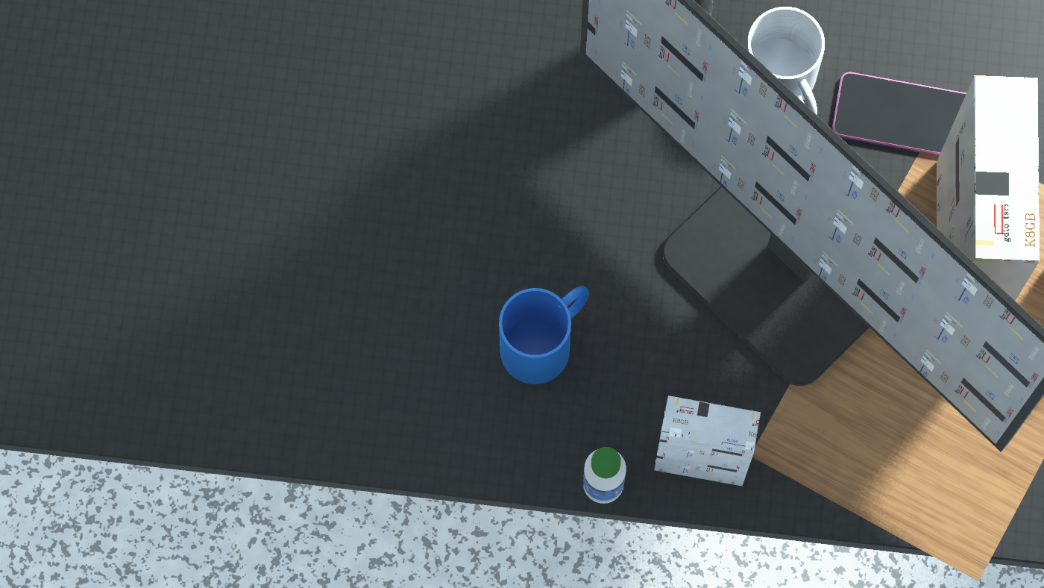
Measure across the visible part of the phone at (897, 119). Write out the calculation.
True span ~ 7.5 cm
Edges: (892, 147), (904, 82)
Span in pixels = sqrt((904 - 892)**2 + (147 - 82)**2) = 66 px
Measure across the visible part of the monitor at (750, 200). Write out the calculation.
True span ~ 60.5 cm
Edges: (581, 42), (1008, 442)
Span in pixels = sqrt((1008 - 581)**2 + (442 - 42)**2) = 585 px
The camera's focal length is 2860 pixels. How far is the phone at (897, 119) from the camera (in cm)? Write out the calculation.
Depth = focal length * true span / span in pixels = 2860 * 7.5 / 66 = 325.0 cm
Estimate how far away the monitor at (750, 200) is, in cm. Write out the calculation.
Depth = focal length * true span / span in pixels = 2860 * 60.5 / 585 = 295.8 cm
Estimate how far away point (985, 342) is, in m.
2.684
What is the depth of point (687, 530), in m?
3.828
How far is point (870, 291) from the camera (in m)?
2.847
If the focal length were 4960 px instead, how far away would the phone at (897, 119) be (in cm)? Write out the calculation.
Depth = focal length * true span / span in pixels = 4960 * 7.5 / 66 = 563.6 cm
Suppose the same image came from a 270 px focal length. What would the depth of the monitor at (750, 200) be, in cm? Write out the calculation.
Depth = focal length * true span / span in pixels = 270 * 60.5 / 585 = 27.9 cm
